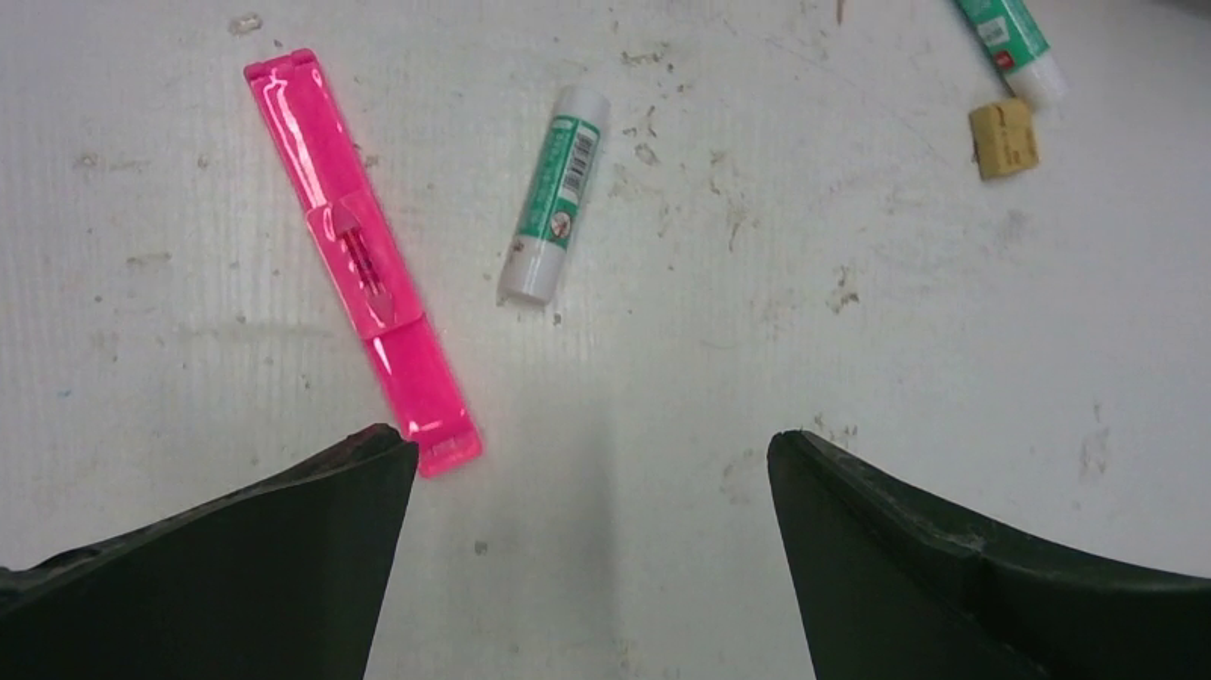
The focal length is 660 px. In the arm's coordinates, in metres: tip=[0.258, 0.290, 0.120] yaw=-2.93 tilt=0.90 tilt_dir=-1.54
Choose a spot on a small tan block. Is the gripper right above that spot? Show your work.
Small tan block: at (1000, 120)
Spot straight below the gripper: (527, 409)
Error right in the image ≈ 0.208 m
Error up in the image ≈ 0.127 m
Image right, in the arm's axes = (cos(yaw), sin(yaw)) = (cos(-2.93), sin(-2.93)) = (-0.978, -0.210)
Image up, in the arm's axes = (-sin(yaw), cos(yaw)) = (0.210, -0.978)
Move = error right × image right + error up × image up = 0.208 × (-0.978, -0.210) + 0.127 × (0.210, -0.978) = (-0.177, -0.168) m
Target = tip + move = (0.258, 0.290) + (-0.177, -0.168) = (0.081, 0.122) m
Length of the move = √((-0.177)² + (-0.168)²) = 0.244 m
Lined up (within 0.02 m)? 0.244 ≥ 0.02, so no
